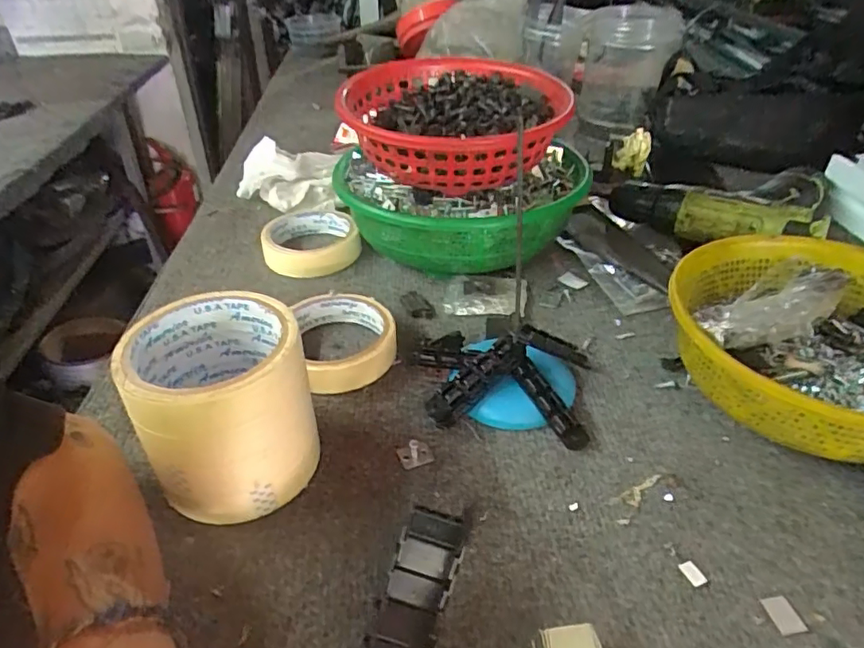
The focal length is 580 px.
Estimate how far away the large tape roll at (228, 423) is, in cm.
32.6
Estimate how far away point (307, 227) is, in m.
0.550
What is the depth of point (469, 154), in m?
0.468
